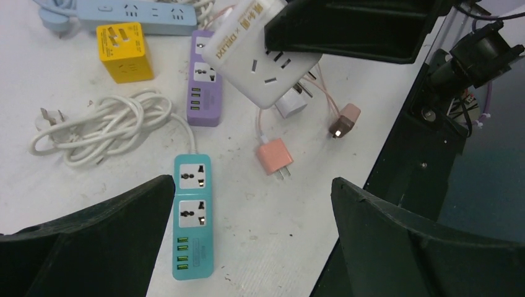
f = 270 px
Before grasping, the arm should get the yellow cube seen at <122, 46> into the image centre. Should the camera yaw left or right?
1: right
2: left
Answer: 2: left
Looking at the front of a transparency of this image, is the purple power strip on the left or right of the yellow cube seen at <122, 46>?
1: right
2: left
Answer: 1: right
